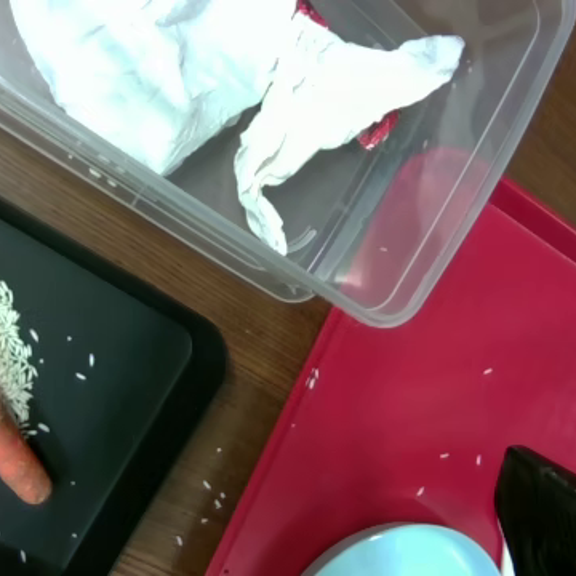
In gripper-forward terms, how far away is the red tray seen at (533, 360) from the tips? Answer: Looks like 24.1 centimetres.
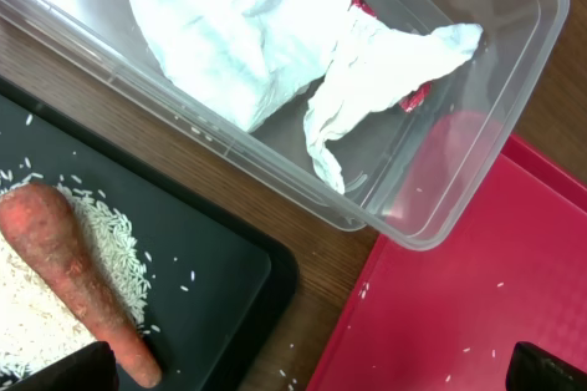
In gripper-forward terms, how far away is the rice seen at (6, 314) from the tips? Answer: Looks like 12.4 centimetres.
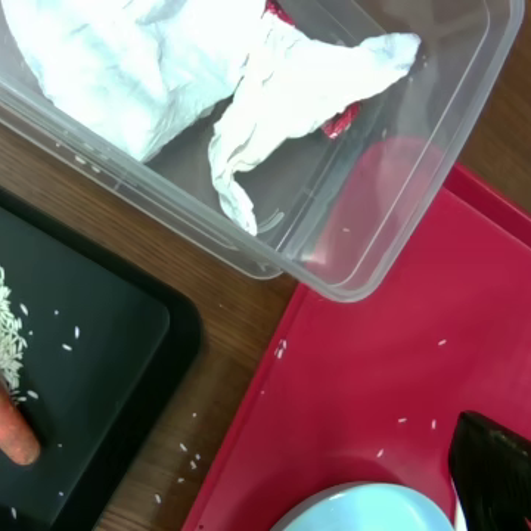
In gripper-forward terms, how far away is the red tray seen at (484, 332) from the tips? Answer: Looks like 24.1 centimetres.
